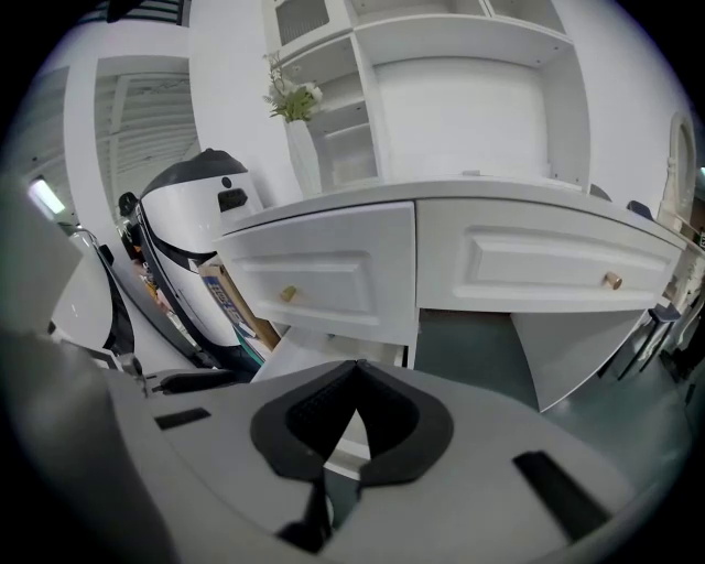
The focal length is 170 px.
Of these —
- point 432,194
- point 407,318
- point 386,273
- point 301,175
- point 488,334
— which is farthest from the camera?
point 488,334

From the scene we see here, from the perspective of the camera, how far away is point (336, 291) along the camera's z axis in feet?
0.761

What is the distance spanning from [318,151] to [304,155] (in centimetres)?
27.3

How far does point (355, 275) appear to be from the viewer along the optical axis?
20.6 centimetres

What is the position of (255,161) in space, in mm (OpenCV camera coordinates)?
(-600, -702, 758)

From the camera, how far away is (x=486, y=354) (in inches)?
26.23

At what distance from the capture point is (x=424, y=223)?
0.156m

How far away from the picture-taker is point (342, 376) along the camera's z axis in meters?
0.088

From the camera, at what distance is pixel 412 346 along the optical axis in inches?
11.31

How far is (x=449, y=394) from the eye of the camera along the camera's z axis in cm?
6.1

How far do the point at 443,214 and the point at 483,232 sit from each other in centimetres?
4.8

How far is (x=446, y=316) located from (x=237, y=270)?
1014 millimetres

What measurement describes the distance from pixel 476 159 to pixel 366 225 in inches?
27.58

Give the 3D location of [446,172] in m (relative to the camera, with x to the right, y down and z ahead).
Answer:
(0.357, -0.438, 0.554)

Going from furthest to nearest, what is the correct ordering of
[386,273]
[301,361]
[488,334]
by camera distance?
[488,334] → [301,361] → [386,273]

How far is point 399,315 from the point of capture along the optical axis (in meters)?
0.223

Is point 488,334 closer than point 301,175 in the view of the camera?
No

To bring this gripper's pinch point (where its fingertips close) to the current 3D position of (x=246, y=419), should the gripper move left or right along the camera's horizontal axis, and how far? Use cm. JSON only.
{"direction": "left", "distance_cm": 3.4}

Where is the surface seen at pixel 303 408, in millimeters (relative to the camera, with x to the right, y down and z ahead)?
(-24, 56, 61)

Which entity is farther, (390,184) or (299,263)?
(299,263)

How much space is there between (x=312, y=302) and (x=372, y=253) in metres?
0.138

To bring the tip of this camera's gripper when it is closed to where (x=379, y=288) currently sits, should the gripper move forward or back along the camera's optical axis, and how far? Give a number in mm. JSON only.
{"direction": "forward", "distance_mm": 103}

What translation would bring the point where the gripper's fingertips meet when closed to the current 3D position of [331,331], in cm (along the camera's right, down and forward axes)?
(-4.2, 3.8, 18.8)

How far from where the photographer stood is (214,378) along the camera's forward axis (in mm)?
144

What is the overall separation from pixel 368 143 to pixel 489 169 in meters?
0.506

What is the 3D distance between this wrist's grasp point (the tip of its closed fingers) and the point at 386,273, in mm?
114

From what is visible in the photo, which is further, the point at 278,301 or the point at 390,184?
the point at 278,301
